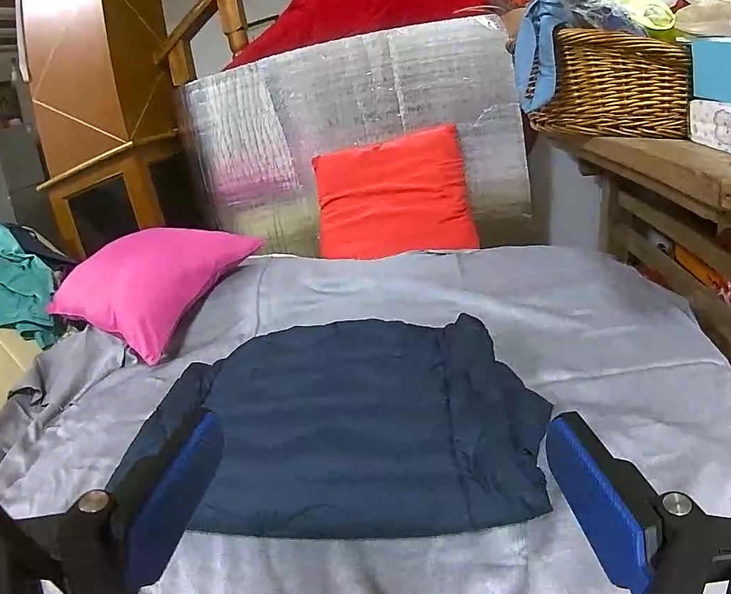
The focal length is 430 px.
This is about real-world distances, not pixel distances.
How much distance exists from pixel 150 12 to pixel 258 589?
1423mm

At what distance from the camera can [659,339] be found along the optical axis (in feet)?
1.61

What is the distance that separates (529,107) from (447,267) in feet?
1.13

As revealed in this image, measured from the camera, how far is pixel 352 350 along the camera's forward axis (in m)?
0.51

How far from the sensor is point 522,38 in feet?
2.03

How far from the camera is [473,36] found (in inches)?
34.95

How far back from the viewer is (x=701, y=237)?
2.093 ft

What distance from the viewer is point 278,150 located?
110.6 centimetres

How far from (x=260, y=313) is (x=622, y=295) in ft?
2.11

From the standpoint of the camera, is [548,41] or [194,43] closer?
[548,41]

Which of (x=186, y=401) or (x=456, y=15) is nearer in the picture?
(x=186, y=401)

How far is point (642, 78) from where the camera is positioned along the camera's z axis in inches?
21.53

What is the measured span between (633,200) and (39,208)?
441.7cm

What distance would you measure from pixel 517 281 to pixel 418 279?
0.601 feet

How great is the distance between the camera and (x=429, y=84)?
982 mm

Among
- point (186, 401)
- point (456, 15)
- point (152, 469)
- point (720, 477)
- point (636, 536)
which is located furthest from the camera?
point (456, 15)

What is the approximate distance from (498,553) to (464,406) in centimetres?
14.4

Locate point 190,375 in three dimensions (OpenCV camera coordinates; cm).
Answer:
(-24.3, 10.9, 55.8)

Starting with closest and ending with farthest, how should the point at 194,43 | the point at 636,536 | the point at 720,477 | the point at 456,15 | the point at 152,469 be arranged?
the point at 636,536
the point at 152,469
the point at 720,477
the point at 456,15
the point at 194,43

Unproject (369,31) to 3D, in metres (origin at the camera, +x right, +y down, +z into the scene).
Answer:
(0.004, -0.667, 0.940)

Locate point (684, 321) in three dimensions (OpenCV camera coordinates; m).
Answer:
(0.471, 0.038, 0.511)

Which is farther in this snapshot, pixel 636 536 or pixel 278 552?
pixel 278 552

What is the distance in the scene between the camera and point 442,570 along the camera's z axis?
29.6 centimetres
